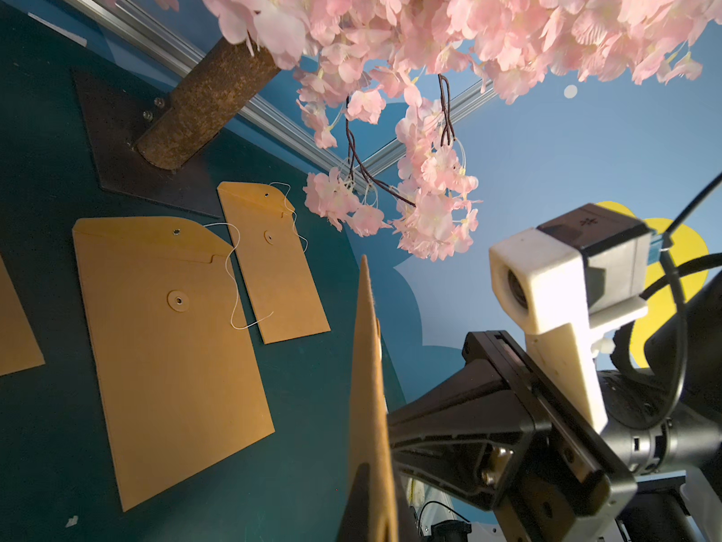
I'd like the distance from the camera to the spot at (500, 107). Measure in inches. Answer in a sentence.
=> The distance from the camera to the spot at (500, 107) is 28.1 inches.
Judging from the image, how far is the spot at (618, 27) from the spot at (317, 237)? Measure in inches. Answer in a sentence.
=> Measured in 3D, the distance from the spot at (618, 27) to the spot at (317, 237) is 20.9 inches.
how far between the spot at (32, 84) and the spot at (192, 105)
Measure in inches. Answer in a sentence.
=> The straight-line distance between the spot at (32, 84) and the spot at (192, 105) is 5.3 inches.
